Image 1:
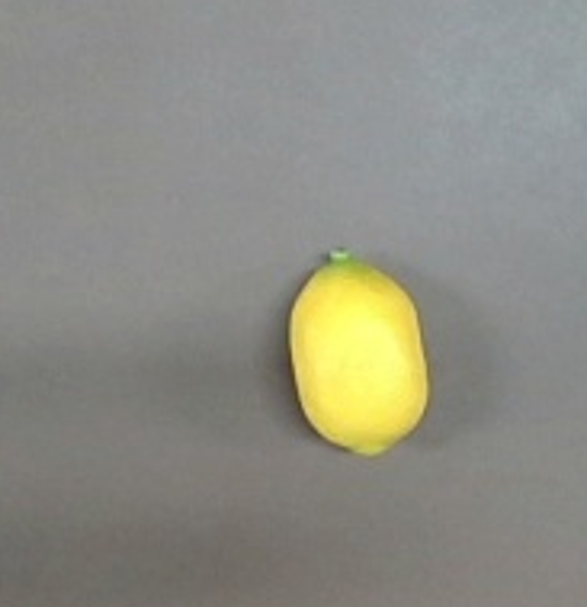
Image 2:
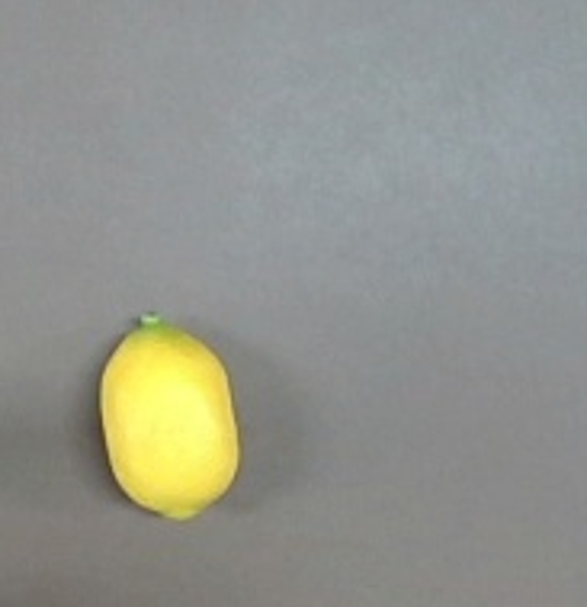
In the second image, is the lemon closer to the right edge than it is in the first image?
no
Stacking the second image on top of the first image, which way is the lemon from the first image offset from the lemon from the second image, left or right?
right
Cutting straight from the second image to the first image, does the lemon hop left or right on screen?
right
